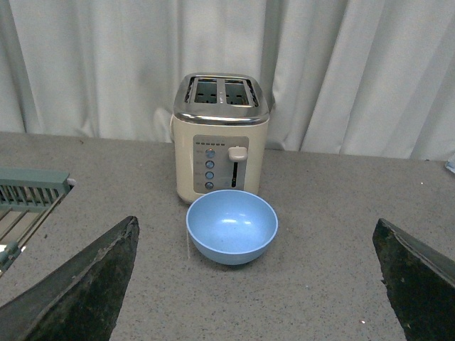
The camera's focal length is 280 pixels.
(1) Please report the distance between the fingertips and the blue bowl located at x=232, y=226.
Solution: 381 mm
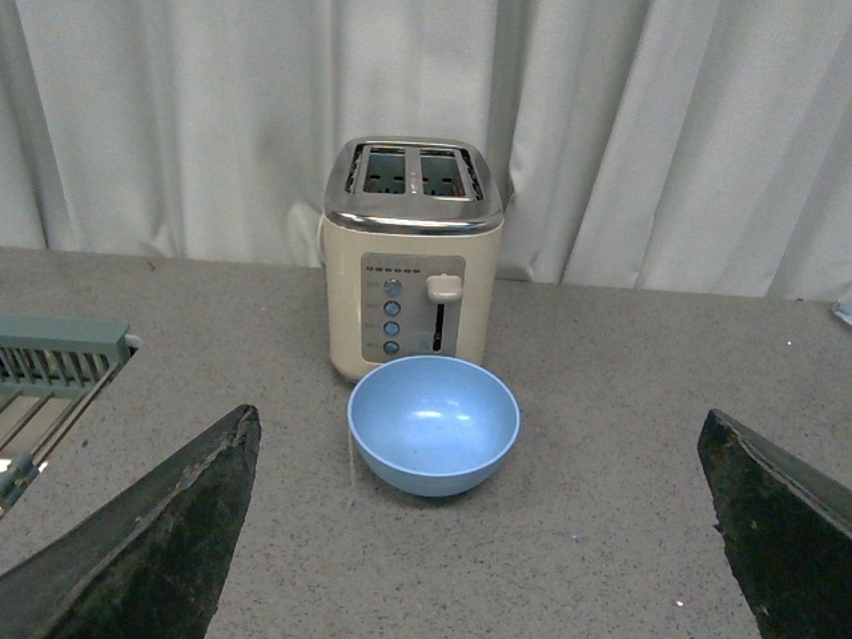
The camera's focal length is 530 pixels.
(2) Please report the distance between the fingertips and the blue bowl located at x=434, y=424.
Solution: 381 mm
